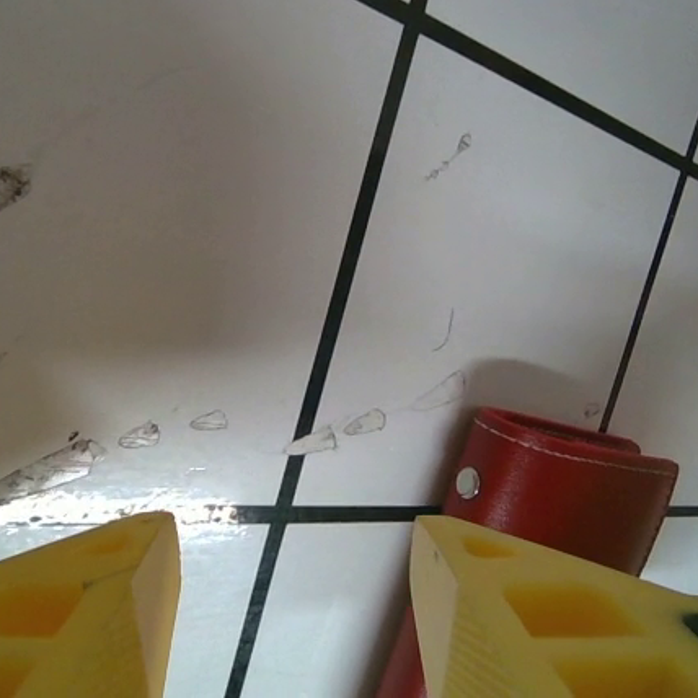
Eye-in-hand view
If the end effector travels 2 cm straight along where it's pointed, does it stop short of the red cover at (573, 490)?

Yes

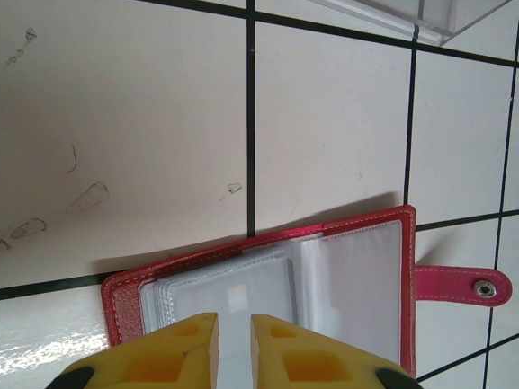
If the end effector travels 20 cm straight along where it's pointed, does it stop short of the wallet?

No

